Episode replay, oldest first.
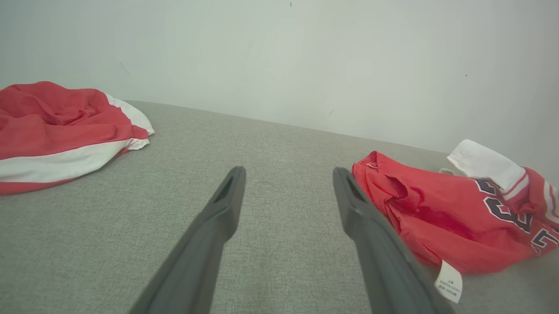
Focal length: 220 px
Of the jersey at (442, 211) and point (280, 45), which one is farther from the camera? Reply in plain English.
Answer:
In terms of distance to the camera, between point (280, 45) and the jersey at (442, 211) the larger belongs to point (280, 45).
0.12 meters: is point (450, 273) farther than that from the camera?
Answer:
yes
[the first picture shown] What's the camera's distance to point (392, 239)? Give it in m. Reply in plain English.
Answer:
The distance from the camera to point (392, 239) is 0.066 meters.
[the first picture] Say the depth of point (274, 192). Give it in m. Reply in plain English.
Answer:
The distance from the camera to point (274, 192) is 0.272 meters.
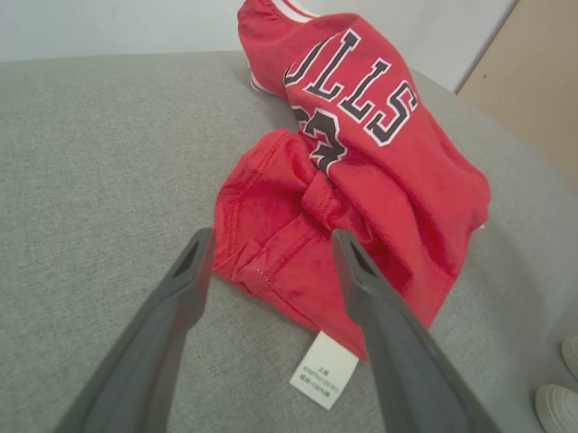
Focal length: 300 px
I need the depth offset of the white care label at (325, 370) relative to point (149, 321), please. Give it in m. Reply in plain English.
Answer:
With point (149, 321) set to zero depth, the white care label at (325, 370) sits at 0.090 meters.
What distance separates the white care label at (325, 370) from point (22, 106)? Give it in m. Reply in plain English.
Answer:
The estimated distance from point (22, 106) to the white care label at (325, 370) is 0.298 meters.
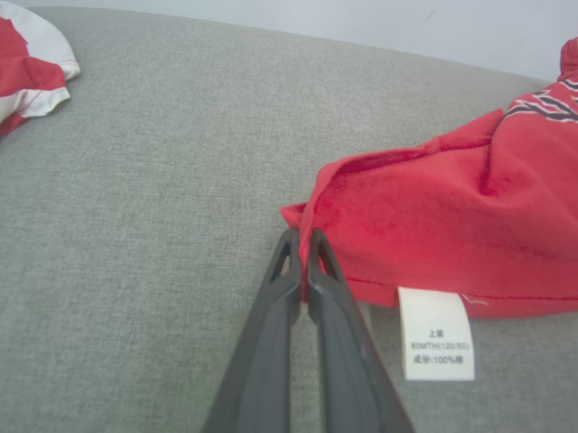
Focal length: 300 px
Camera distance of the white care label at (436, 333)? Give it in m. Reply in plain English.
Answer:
The white care label at (436, 333) has a depth from the camera of 0.108 meters.
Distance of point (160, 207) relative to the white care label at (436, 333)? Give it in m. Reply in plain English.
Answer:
The 3D distance between the white care label at (436, 333) and point (160, 207) comes to 0.137 meters.
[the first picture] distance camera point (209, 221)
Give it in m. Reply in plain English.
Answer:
Seen from the camera, point (209, 221) lies at a depth of 0.074 meters.
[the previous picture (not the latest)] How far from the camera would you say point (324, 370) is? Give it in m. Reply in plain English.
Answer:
The range from the camera to point (324, 370) is 0.156 meters.
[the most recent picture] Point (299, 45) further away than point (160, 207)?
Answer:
yes
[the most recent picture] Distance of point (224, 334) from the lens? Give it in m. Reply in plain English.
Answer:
In camera coordinates, point (224, 334) has a depth of 0.119 meters.
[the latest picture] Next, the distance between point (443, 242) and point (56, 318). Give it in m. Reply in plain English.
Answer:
The 3D distance between point (443, 242) and point (56, 318) comes to 0.168 meters.
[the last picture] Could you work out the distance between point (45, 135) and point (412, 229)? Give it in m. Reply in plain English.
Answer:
Taking depth into account, point (45, 135) and point (412, 229) are 0.207 meters apart.
